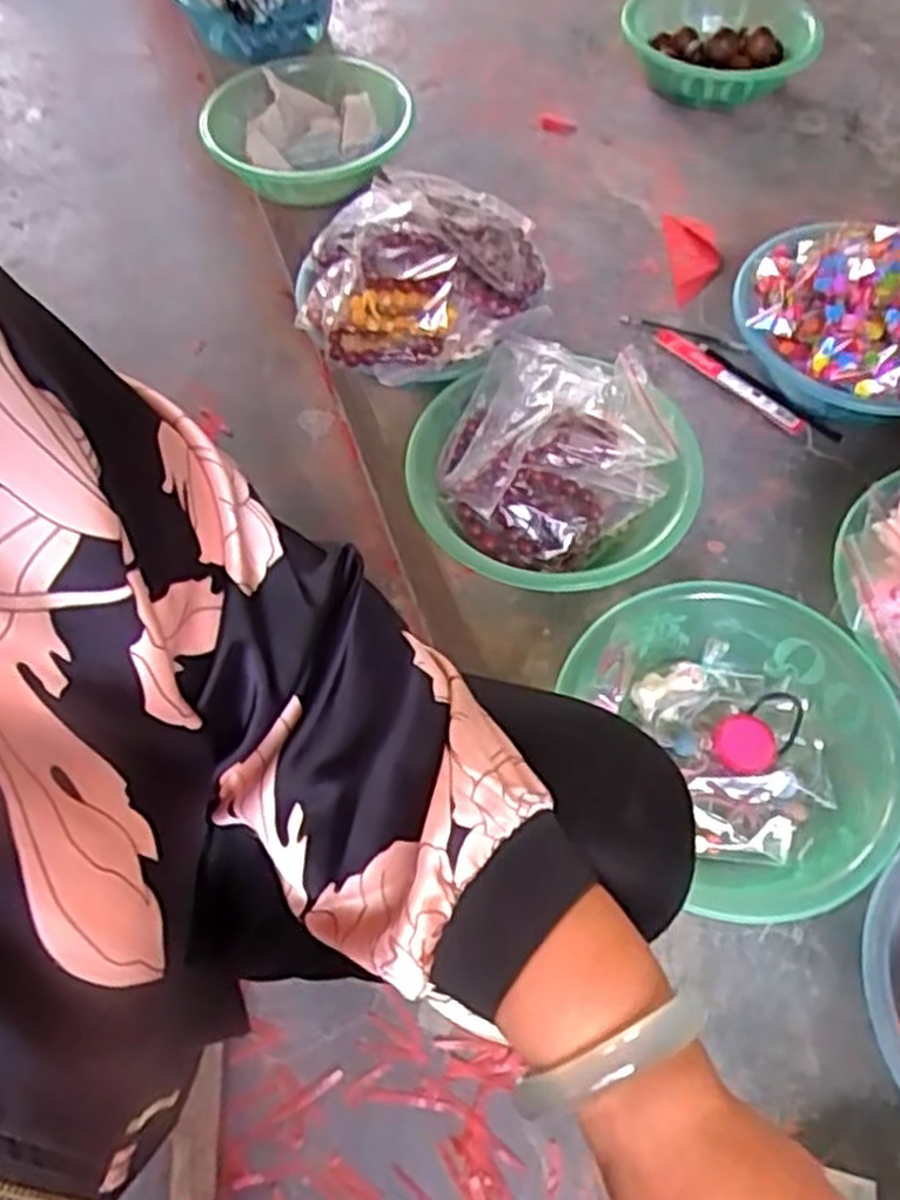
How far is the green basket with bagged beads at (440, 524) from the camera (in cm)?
74.6
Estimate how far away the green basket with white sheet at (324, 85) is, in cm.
102.2
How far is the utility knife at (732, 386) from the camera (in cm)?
86.4
